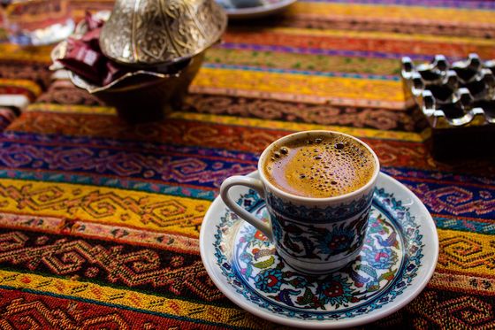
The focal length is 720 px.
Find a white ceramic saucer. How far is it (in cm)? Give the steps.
Position in the image: (334, 292)
Edges: (207, 269), (437, 258)
Span in the image = sqrt((437 - 207)^2 + (269 - 258)^2) = 230 px
True span: about 12.1 cm
Depth = focal length * true span / span in the image = 720 * 12.1 / 230 = 37.9 cm
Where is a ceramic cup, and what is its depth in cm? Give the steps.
Position in the image: (308, 218)
Edges: (224, 182), (363, 241)
Span in the image = sqrt((363 - 224)^2 + (241 - 182)^2) = 151 px
True span: about 7.7 cm
Depth = focal length * true span / span in the image = 720 * 7.7 / 151 = 36.7 cm
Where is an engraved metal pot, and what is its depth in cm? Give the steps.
Position in the image: (139, 84)
Edges: (50, 66), (185, 93)
Span in the image = sqrt((185 - 50)^2 + (93 - 66)^2) = 138 px
True span: about 9.4 cm
Depth = focal length * true span / span in the image = 720 * 9.4 / 138 = 49.0 cm
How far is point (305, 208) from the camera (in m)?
0.36
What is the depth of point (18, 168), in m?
0.49
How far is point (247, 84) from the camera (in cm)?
56.7
